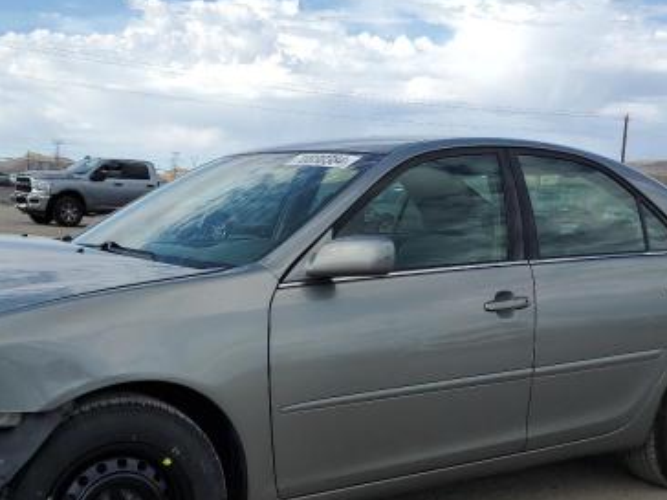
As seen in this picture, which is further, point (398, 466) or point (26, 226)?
point (26, 226)

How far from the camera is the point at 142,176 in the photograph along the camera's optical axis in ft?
83.5

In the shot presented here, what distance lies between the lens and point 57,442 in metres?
2.87

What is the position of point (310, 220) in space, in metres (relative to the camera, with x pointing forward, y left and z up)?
(3.60, 0.08, 0.10)

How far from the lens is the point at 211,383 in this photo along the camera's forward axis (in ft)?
10.3

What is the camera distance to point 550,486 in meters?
4.77

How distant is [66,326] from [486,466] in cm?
186

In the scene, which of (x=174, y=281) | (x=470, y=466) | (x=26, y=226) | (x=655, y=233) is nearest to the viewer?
(x=174, y=281)

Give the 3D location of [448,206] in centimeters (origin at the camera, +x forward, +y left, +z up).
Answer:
(404, -45, 17)

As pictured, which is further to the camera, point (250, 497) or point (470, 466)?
point (470, 466)

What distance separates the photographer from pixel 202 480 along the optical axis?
3140 millimetres

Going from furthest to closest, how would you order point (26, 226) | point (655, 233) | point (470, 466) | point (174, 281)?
point (26, 226)
point (655, 233)
point (470, 466)
point (174, 281)

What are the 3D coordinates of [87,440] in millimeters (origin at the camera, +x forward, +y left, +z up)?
(2906, 729, -563)

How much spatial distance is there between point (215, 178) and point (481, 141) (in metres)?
1.15

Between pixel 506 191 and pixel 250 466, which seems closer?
pixel 250 466

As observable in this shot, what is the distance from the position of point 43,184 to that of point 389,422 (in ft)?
69.4

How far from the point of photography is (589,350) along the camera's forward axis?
422 centimetres

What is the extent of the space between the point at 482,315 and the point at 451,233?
35 centimetres

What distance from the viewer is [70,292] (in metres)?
3.09

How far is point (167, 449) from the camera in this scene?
10.00 feet

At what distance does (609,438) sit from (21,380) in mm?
2684

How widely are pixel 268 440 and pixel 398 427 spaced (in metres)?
0.55

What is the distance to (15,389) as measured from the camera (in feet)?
9.21
